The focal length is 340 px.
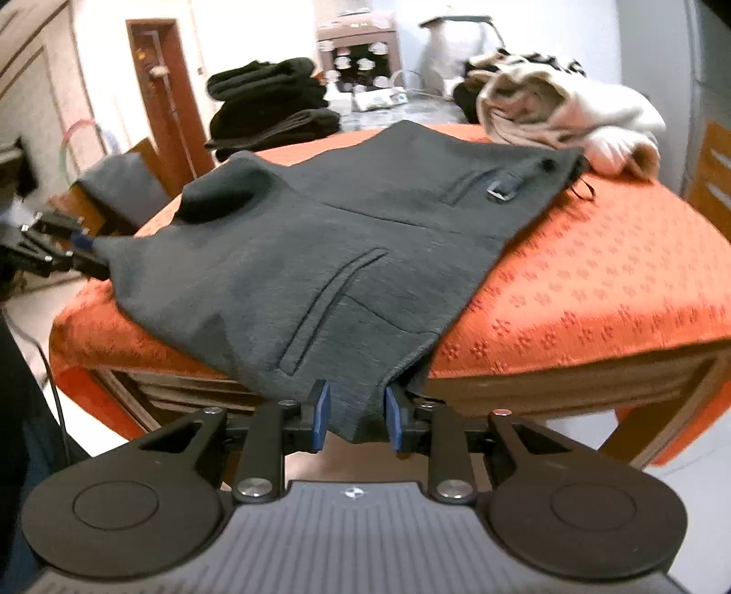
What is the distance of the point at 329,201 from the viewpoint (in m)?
0.332

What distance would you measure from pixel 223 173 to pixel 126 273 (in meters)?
0.161

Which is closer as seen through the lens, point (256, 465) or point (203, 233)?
point (256, 465)

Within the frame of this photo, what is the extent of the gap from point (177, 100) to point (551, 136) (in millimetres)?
3783

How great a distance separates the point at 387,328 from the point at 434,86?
1253 millimetres

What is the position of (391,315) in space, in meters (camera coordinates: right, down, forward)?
(0.021, 0.004, 0.200)

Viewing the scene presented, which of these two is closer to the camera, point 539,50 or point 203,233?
point 203,233

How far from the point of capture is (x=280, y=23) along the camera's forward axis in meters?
1.005

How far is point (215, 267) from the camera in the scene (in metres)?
0.263

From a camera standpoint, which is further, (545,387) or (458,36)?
(458,36)

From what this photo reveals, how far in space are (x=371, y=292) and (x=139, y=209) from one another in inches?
21.10

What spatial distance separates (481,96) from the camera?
448mm

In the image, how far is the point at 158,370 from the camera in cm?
25.2

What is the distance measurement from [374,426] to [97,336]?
28.1 centimetres

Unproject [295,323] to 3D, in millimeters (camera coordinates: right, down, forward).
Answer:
(-36, 10, 203)

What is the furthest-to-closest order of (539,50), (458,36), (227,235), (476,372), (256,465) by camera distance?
(539,50), (458,36), (227,235), (476,372), (256,465)

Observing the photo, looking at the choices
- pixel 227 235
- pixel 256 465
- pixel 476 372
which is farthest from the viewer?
pixel 227 235

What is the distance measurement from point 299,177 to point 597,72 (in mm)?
1540

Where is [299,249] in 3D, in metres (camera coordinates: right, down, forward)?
(-0.044, -0.046, 0.263)

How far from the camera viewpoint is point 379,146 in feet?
1.478

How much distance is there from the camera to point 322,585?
0.114 ft

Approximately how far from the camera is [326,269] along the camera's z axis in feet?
0.761

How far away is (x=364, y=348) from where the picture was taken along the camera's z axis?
190mm
